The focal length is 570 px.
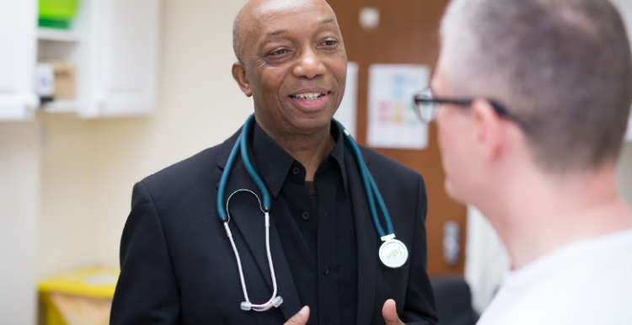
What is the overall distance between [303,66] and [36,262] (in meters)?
2.07

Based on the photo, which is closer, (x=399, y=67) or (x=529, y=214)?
(x=529, y=214)

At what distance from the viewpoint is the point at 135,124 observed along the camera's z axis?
3.16 m

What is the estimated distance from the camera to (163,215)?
1.31 m

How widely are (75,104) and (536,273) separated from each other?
2.39 metres

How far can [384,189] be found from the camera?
1.49 m

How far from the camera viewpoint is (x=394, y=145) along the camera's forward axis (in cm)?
328

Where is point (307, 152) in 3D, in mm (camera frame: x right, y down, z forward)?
(-20, -25, 1437)

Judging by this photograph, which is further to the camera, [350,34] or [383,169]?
[350,34]

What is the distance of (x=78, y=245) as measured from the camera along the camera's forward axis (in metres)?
3.18

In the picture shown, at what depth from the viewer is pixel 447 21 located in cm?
82

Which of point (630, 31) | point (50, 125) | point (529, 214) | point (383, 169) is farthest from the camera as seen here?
point (50, 125)

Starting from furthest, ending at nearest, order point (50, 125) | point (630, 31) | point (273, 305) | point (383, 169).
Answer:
point (50, 125) → point (630, 31) → point (383, 169) → point (273, 305)

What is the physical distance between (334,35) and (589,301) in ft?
3.00

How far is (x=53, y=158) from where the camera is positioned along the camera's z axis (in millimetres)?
2965

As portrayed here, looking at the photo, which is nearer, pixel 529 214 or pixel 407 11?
pixel 529 214

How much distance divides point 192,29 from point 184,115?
0.46 meters

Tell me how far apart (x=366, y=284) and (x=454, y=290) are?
139cm

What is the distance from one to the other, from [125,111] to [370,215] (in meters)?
1.85

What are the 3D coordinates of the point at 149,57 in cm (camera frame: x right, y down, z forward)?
(-87, -55, 296)

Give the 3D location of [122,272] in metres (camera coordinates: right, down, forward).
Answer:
(-0.44, 0.25, 1.30)

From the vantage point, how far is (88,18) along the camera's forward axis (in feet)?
8.68

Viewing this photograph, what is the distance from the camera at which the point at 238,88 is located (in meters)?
2.93
